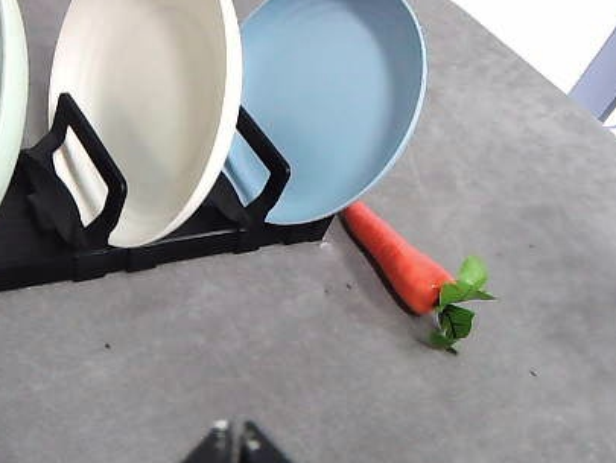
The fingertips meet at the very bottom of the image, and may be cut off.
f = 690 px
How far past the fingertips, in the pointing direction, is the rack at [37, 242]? about 34.2 cm
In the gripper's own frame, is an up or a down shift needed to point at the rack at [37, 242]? down
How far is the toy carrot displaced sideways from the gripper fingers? right: 14.5 cm
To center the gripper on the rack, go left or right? left
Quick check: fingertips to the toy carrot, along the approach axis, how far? about 40.8 cm
